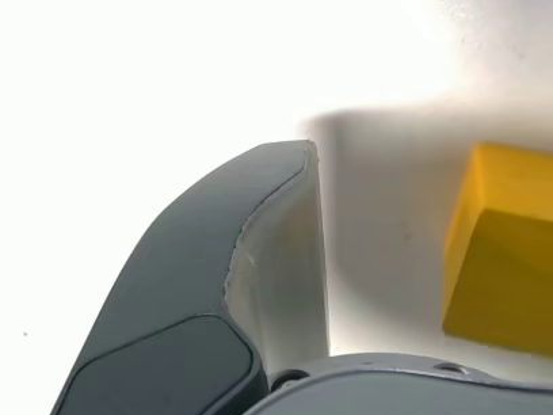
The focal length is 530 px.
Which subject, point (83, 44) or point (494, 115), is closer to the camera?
point (494, 115)

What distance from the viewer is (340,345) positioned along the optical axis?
20.4cm

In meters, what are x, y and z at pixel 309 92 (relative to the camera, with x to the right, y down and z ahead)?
(0.010, -0.034, 0.154)

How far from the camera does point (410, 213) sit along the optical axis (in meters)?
0.164

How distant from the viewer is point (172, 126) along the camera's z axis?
0.174 meters

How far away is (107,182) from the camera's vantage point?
195 millimetres

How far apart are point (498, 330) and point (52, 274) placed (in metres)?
0.183

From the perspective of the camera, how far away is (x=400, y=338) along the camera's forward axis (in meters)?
0.193

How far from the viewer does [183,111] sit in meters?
0.170

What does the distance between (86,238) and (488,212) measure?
0.158 metres

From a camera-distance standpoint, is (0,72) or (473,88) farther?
(0,72)

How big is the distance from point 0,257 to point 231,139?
0.129m

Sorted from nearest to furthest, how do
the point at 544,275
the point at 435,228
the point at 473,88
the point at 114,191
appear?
the point at 544,275
the point at 473,88
the point at 435,228
the point at 114,191

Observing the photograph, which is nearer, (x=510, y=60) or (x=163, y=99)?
(x=510, y=60)

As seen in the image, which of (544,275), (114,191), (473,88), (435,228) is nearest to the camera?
(544,275)

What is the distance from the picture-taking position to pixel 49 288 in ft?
0.775

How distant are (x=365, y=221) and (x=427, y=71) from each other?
5.3 centimetres

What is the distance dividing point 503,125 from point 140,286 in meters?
0.108

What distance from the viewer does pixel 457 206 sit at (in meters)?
0.157

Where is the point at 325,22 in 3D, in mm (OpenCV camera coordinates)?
(14, -50, 142)

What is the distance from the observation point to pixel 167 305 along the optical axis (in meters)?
0.078

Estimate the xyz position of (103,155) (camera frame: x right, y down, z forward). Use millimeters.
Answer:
(-60, -18, 189)

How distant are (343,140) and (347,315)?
0.237 ft
